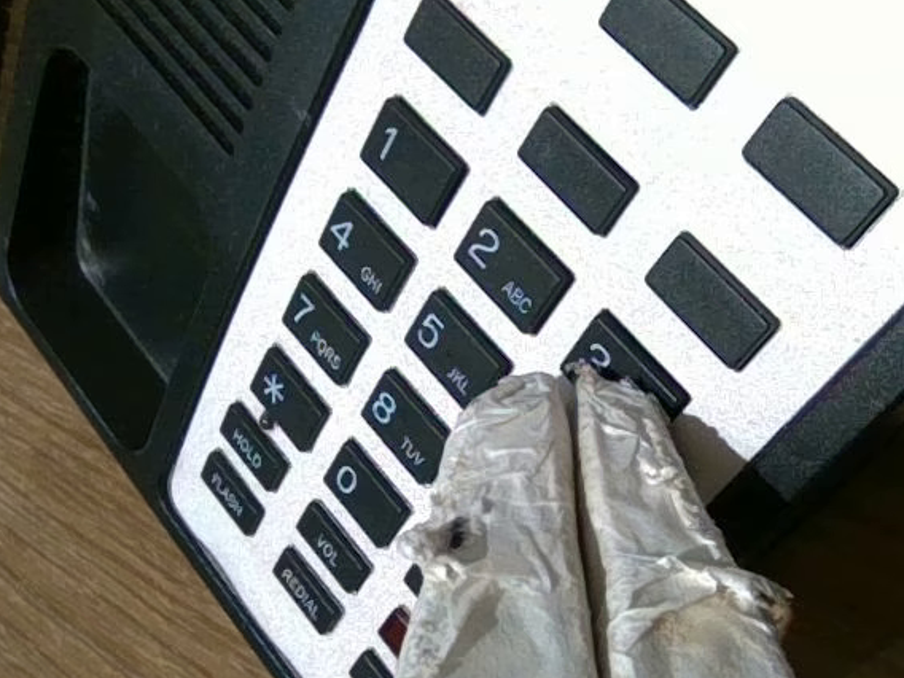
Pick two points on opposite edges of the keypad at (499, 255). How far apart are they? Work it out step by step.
True size ≈ 1.5 cm
Edges: (470, 226), (553, 308)
Size in the image = sqrt((553 - 470)^2 + (308 - 226)^2) = 117 px
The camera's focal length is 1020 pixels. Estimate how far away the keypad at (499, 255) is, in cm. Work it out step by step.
Depth = focal length * true size / size in the image = 1020 * 1.5 / 117 = 13.1 cm
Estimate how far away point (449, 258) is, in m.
0.127
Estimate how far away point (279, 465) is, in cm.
15.5
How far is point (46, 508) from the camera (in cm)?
27.2
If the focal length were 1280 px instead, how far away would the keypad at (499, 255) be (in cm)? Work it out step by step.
Depth = focal length * true size / size in the image = 1280 * 1.5 / 117 = 16.4 cm
